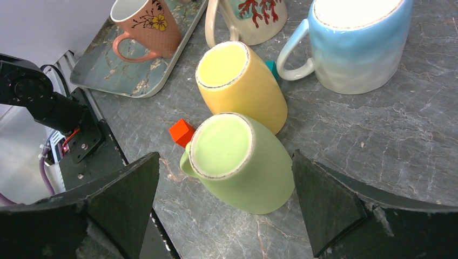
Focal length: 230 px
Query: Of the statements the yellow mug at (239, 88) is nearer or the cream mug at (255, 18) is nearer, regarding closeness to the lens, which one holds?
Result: The yellow mug is nearer.
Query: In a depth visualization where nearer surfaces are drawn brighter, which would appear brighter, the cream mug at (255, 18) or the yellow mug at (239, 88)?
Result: The yellow mug.
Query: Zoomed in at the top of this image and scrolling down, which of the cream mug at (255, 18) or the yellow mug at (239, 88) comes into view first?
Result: The cream mug.
